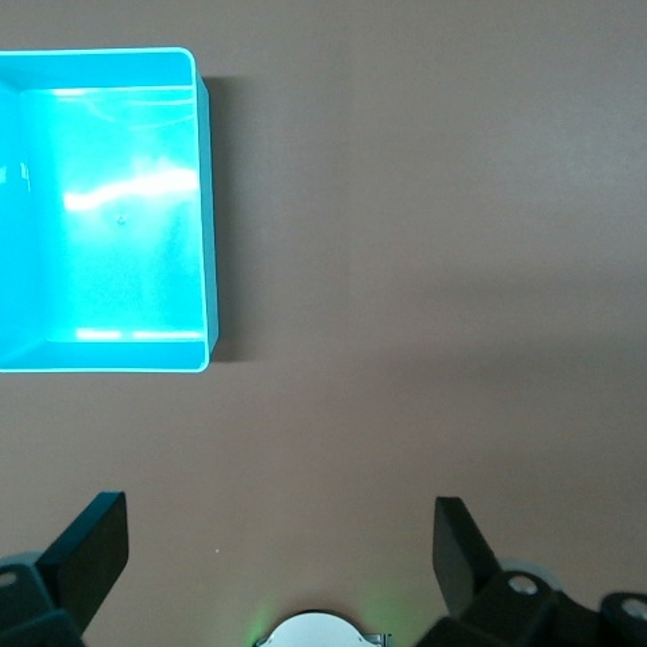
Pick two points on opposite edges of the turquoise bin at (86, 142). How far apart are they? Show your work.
Actual span ≈ 32.3 cm
Edge pixels: (77, 51), (91, 370)
Apparent span = √((91 − 77)² + (370 − 51)²) = 319 px
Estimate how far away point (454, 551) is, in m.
0.126
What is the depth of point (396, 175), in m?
0.606
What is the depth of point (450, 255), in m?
0.623
